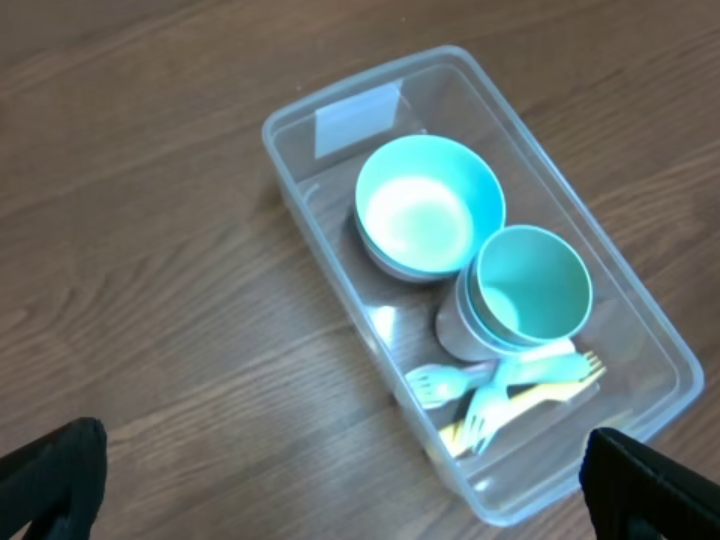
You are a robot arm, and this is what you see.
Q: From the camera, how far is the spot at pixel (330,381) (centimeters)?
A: 39.5cm.
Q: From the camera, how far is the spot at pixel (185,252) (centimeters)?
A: 41.7cm.
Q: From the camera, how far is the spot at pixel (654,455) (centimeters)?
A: 8.0cm.
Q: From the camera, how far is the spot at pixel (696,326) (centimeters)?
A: 44.7cm.
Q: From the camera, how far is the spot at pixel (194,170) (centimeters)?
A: 44.5cm.
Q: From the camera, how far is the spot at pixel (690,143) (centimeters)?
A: 51.8cm.
